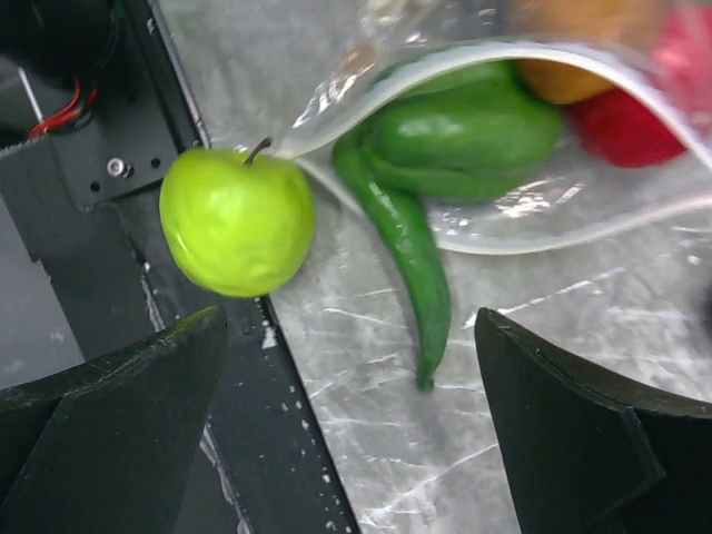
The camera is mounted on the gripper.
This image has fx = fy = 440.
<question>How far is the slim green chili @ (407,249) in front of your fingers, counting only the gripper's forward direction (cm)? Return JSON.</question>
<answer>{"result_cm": 8}</answer>
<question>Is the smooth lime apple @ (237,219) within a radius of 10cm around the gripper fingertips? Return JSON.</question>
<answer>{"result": true}</answer>
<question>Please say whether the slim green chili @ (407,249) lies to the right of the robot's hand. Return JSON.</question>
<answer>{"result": true}</answer>
